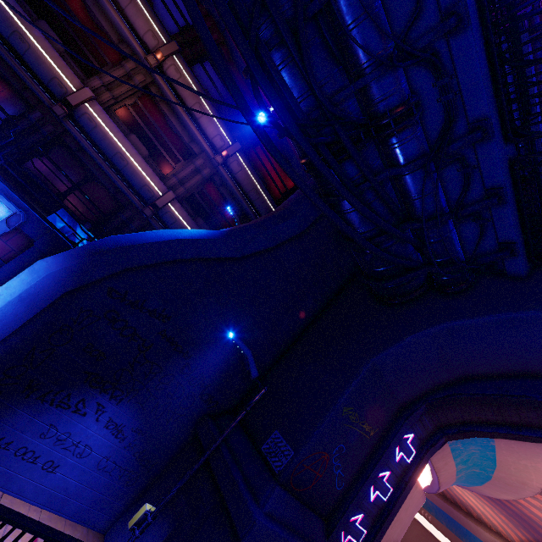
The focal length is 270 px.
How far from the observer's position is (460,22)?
14.7ft

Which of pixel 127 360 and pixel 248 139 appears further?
pixel 248 139

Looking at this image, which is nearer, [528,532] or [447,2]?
[447,2]

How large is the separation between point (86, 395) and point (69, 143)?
11175mm

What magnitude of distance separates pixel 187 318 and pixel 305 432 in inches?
173

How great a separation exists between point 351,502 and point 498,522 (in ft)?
93.6

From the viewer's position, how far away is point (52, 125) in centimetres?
1164

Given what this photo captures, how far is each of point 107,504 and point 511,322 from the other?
454 inches

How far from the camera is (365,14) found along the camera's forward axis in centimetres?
478

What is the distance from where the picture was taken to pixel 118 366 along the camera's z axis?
7129 millimetres

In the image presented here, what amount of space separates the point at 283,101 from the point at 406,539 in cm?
4899

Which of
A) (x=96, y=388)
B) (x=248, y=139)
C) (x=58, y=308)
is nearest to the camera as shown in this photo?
(x=58, y=308)

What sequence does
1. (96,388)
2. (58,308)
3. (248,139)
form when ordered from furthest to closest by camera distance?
1. (248,139)
2. (96,388)
3. (58,308)

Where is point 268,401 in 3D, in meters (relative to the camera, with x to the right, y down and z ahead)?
(-0.09, 4.06, 8.41)

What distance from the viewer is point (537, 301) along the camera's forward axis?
6.26m

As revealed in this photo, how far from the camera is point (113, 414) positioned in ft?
23.7

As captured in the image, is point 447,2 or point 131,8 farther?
point 131,8

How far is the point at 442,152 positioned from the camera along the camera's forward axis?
5426 mm

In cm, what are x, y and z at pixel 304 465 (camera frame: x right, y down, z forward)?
(84, 486, 677)

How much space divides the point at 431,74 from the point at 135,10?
13.6 m

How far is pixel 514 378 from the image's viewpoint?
24.8 ft

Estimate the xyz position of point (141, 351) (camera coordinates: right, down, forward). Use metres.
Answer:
(-3.53, 2.20, 7.36)

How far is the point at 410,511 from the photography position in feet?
39.2
